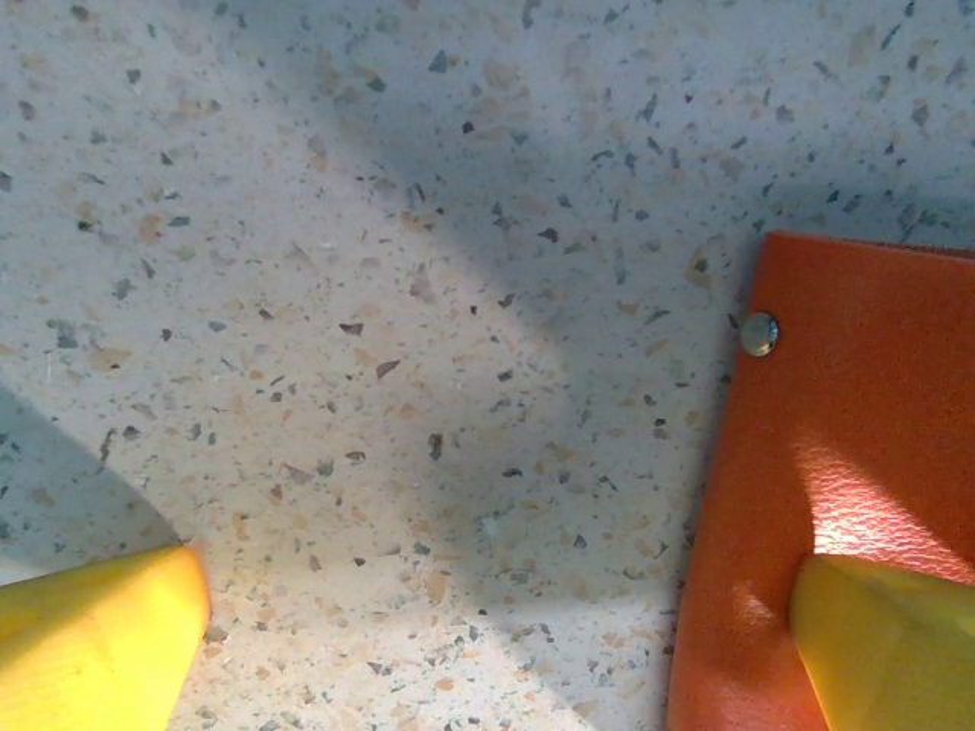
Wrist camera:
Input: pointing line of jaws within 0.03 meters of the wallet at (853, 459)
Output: no
